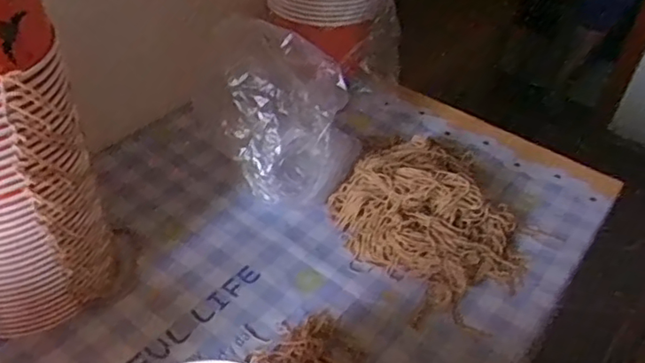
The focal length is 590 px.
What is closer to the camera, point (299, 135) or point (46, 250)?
point (46, 250)

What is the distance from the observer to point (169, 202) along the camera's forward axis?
75.2 cm

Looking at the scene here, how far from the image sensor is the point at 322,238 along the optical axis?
2.379 feet

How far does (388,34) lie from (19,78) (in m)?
0.695

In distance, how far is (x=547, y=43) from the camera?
3.512 ft

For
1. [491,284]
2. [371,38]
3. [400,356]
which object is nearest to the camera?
[400,356]

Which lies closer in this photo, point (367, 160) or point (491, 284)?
point (491, 284)

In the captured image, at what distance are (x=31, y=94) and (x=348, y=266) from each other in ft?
1.291

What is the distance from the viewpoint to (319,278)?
68.0 cm

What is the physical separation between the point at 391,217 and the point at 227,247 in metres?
0.198

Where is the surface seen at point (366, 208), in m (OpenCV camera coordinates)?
(0.054, 0.033, 0.723)

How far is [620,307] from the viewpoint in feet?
2.195

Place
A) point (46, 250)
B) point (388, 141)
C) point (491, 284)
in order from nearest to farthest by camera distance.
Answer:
point (46, 250) < point (491, 284) < point (388, 141)

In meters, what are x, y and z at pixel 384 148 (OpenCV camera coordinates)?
(0.089, -0.047, 0.846)

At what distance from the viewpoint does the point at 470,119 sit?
994 millimetres

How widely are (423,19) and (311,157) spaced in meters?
0.420

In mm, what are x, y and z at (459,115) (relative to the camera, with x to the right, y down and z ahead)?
(230, -111, 995)

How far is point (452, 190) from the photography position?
71.2cm

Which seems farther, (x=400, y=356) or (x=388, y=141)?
(x=388, y=141)

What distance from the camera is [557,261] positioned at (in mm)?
735

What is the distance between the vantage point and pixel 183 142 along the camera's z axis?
2.787 ft

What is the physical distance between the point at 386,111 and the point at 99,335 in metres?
0.565

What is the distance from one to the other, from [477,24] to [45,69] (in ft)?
2.506
